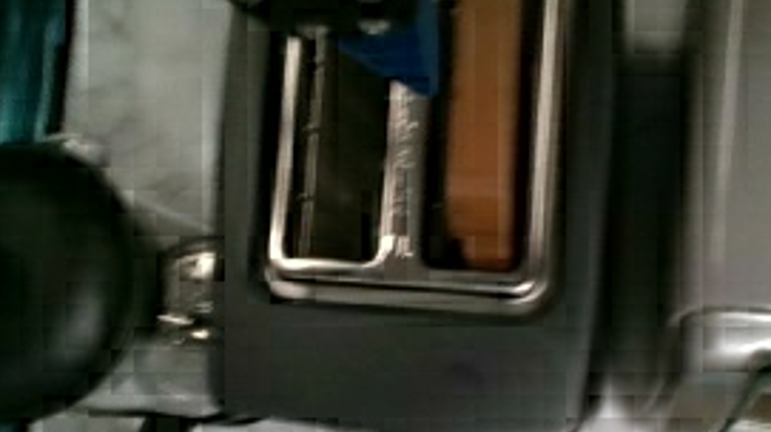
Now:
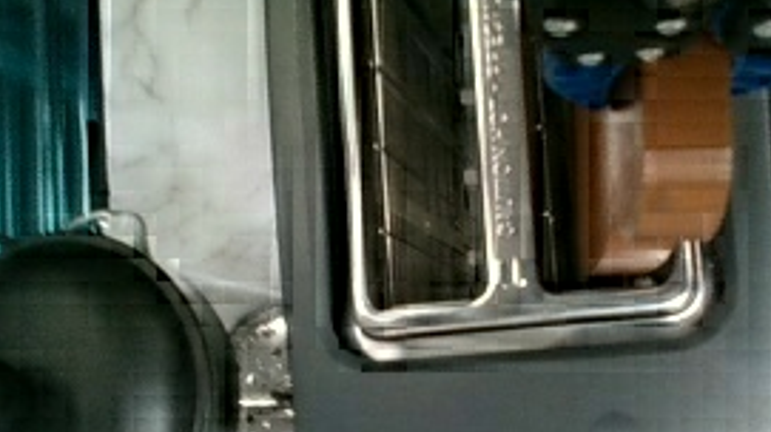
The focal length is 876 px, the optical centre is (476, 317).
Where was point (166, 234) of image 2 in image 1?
[118, 157]
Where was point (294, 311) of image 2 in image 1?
[222, 243]
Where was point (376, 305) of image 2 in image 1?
[288, 253]
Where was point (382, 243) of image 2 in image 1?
[300, 205]
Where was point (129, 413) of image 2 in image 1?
[65, 299]
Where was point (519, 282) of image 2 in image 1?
[405, 254]
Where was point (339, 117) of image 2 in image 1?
[285, 96]
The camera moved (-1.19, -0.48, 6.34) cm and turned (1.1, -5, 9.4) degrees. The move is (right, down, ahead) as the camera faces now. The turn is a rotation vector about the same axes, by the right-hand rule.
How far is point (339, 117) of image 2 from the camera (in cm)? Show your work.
Same point in image 1: (285, 96)
Lens distortion: small
Corrected for the turn = (285, 96) rotated by (-1.1, 5, -9.4) degrees = (333, 144)
Disparity in y = 144 - 117 = 27 px
Pixels from centre = 144 - 317 = -173 px
Depth = (focal length × move down - pixels from centre × move ahead) / disparity = (876 × (-0.48) - (-173) × 6.34) / 27 = (-420.48 - (-1096.82)) / 27 = 676.34 / 27 = 25.0 cm
